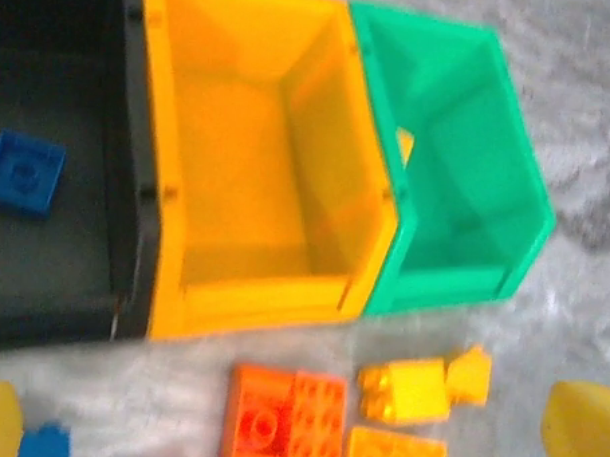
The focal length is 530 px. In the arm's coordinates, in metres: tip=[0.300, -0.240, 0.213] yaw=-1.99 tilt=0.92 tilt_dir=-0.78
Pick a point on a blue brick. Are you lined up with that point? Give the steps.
Blue brick: pixel (23, 173)
Where the gripper would land if lowered straight down: (114, 421)
Gap right in the image ≈ -0.060 m
Gap up in the image ≈ 0.115 m
Image right, in the arm's axes = (cos(yaw), sin(yaw)) = (cos(-1.99), sin(-1.99)) = (-0.407, -0.913)
Image up, in the arm's axes = (-sin(yaw), cos(yaw)) = (0.913, -0.407)
Move = gap right * image right + gap up * image up = -0.060 * (-0.407, -0.913) + 0.115 * (0.913, -0.407) = (0.129, 0.008) m
Target = tip + move = (0.300, -0.240) + (0.129, 0.008) = (0.429, -0.232) m
Distance to move = sqrt(0.129^2 + 0.008^2) = 0.129 m
Lined up (within 0.02 m)? 0.129 >= 0.02, so no
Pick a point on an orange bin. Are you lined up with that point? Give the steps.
Orange bin: pixel (267, 295)
Where the gripper would land if lowered straight down: (114, 421)
Gap right in the image ≈ 0.063 m
Gap up in the image ≈ 0.060 m
Image right, in the arm's axes = (cos(yaw), sin(yaw)) = (cos(-1.99), sin(-1.99)) = (-0.407, -0.913)
Image up, in the arm's axes = (-sin(yaw), cos(yaw)) = (0.913, -0.407)
Move = gap right * image right + gap up * image up = 0.063 * (-0.407, -0.913) + 0.060 * (0.913, -0.407) = (0.029, -0.082) m
Target = tip + move = (0.300, -0.240) + (0.029, -0.082) = (0.329, -0.322) m
Distance to move = sqrt(0.029^2 + (-0.082)^2) = 0.087 m
Lined up (within 0.02 m)? 0.087 >= 0.02, so no
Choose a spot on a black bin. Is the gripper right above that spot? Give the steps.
Black bin: pixel (0, 323)
Where the gripper would land if lowered straight down: (114, 421)
Gap right in the image ≈ -0.056 m
Gap up in the image ≈ 0.037 m
Image right, in the arm's axes = (cos(yaw), sin(yaw)) = (cos(-1.99), sin(-1.99)) = (-0.407, -0.913)
Image up, in the arm's axes = (-sin(yaw), cos(yaw)) = (0.913, -0.407)
Move = gap right * image right + gap up * image up = -0.056 * (-0.407, -0.913) + 0.037 * (0.913, -0.407) = (0.057, 0.036) m
Target = tip + move = (0.300, -0.240) + (0.057, 0.036) = (0.357, -0.204) m
Distance to move = sqrt(0.057^2 + 0.036^2) = 0.067 m
Lined up (within 0.02 m)? 0.067 >= 0.02, so no
